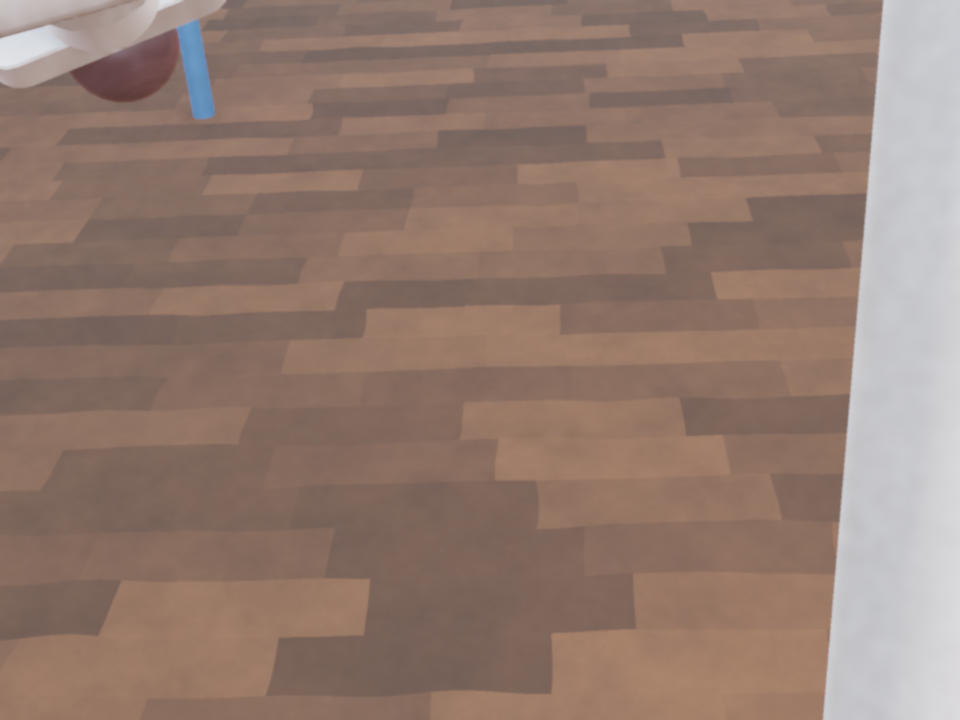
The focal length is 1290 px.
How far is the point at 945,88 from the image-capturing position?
1.036ft

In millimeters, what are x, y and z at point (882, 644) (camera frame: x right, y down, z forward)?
(128, 91, 411)

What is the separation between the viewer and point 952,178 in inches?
12.77

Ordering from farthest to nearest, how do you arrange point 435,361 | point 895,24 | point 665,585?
point 435,361, point 665,585, point 895,24

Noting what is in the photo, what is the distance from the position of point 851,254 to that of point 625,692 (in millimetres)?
614

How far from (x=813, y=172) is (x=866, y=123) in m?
0.16

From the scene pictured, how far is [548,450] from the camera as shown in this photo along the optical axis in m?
1.02

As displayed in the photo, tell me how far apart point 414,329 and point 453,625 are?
0.39 meters

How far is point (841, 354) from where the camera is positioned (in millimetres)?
1108

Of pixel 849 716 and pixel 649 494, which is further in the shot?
pixel 649 494

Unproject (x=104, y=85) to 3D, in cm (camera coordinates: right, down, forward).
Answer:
(-21.1, -15.4, 72.5)

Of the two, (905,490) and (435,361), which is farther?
(435,361)

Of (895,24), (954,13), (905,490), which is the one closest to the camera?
(954,13)

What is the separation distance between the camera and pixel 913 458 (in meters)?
0.37

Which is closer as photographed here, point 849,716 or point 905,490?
point 905,490

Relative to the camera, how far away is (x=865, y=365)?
380 mm

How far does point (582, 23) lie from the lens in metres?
1.89

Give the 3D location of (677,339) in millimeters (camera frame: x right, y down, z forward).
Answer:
(175, -18, 1143)

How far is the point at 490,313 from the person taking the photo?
120.1 centimetres

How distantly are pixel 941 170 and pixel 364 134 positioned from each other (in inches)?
51.41

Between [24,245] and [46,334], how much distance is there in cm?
20.6

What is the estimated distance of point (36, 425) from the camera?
1.09 m

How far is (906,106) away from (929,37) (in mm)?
20
